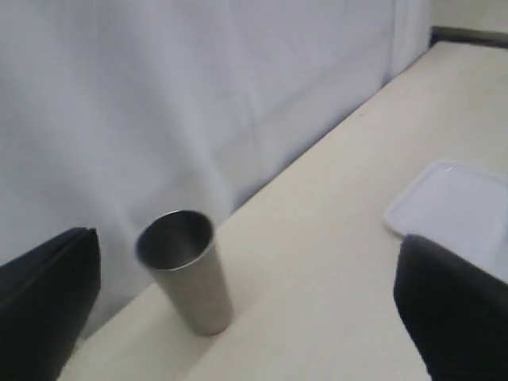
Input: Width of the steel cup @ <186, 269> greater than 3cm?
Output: yep
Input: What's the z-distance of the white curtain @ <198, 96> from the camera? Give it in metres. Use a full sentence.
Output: In this image, the depth of the white curtain @ <198, 96> is roughly 0.531m.
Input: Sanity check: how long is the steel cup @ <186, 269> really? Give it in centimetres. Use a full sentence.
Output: Measured end to end, the steel cup @ <186, 269> is approximately 15.1cm.
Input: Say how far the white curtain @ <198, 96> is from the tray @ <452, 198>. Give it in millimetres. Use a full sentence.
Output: The white curtain @ <198, 96> and the tray @ <452, 198> sit about 402mm from each other.
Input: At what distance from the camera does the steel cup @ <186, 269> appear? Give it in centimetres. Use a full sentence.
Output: The range from the camera to the steel cup @ <186, 269> is 39.1cm.
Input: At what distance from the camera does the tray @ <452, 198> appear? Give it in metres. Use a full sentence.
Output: Along the camera's viewing axis, the tray @ <452, 198> is 0.590m out.
